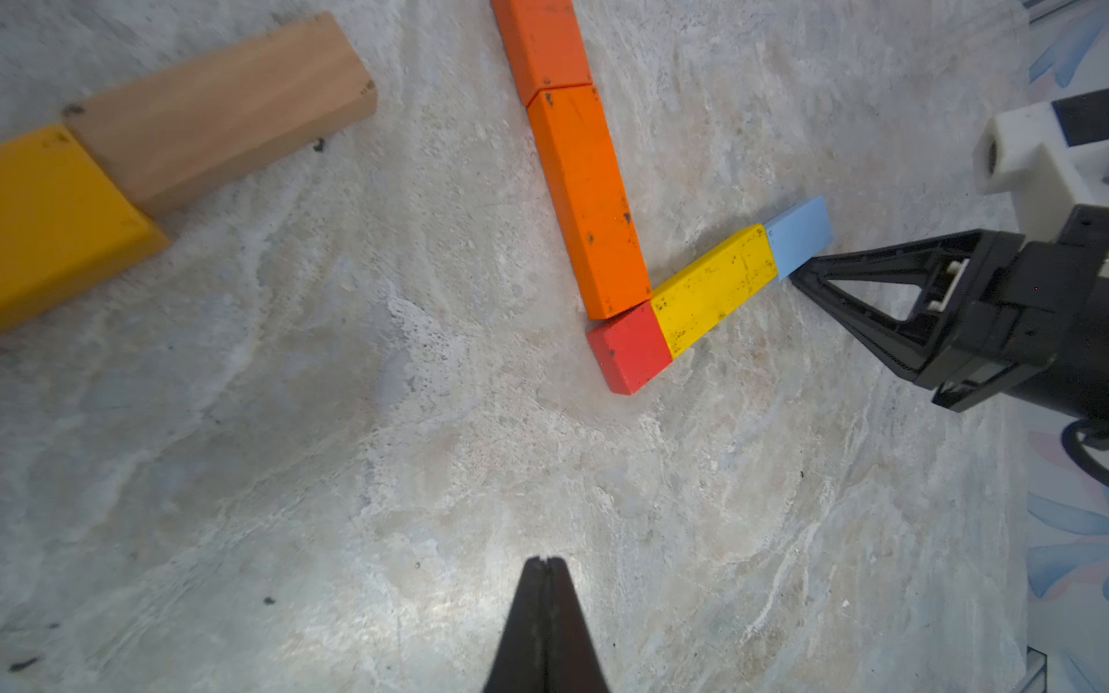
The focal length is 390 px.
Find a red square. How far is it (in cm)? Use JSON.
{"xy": [629, 353], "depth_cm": 17.2}
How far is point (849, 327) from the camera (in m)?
0.227
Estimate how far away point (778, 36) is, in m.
0.239
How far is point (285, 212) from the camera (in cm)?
12.7
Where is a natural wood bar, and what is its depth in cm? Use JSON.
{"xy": [222, 108], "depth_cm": 11.0}
